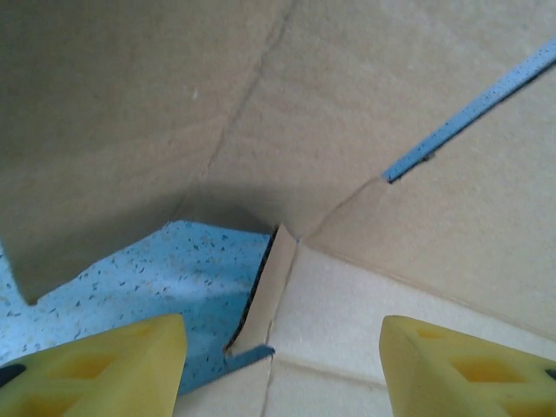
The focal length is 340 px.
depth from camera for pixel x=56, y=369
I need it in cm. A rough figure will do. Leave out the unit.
6
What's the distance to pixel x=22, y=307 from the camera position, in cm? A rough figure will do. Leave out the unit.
15
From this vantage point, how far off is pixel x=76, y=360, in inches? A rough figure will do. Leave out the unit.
3
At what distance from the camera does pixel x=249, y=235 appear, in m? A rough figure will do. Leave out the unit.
0.19
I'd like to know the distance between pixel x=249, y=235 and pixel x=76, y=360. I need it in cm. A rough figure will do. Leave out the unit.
13
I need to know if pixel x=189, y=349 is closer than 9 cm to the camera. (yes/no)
no
